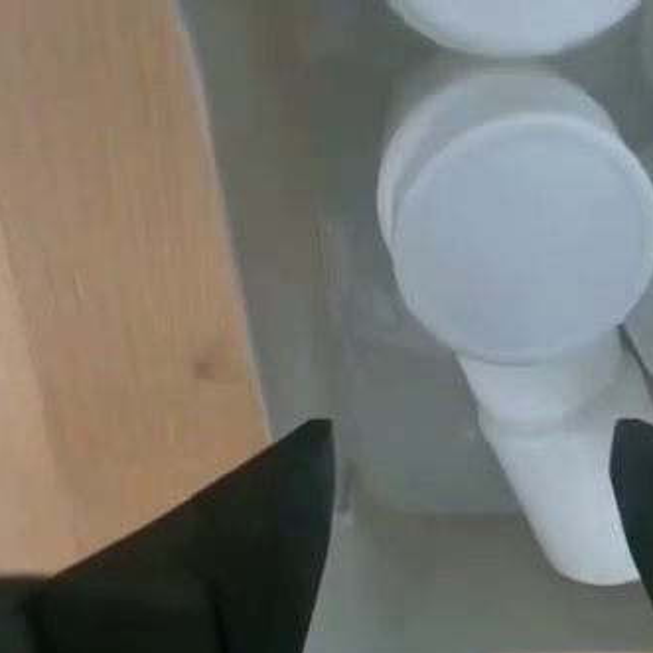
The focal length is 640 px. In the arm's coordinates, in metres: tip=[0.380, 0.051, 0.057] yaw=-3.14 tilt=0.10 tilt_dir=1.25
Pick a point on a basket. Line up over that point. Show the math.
Basket: at (290, 296)
Going straight down, the gripper lands at: (452, 312)
Error right in the picture ≈ -0.042 m
Error up in the picture ≈ 0.006 m
Picture right, in the arm's axes = (cos(yaw), sin(yaw)) = (cos(-3.14), sin(-3.14)) = (-1.000, -0.002)
Picture up, in the arm's axes = (-sin(yaw), cos(yaw)) = (0.002, -1.000)
Move = error right × picture right + error up × picture up = -0.042 × (-1.000, -0.002) + 0.006 × (0.002, -1.000) = (0.042, -0.006) m
New position = tip + move = (0.380, 0.051) + (0.042, -0.006) = (0.422, 0.045) m
Length of the move = √(0.042² + (-0.006)²) = 0.042 m
Lined up already (within 0.02 m)? 0.042 ≥ 0.02, so no
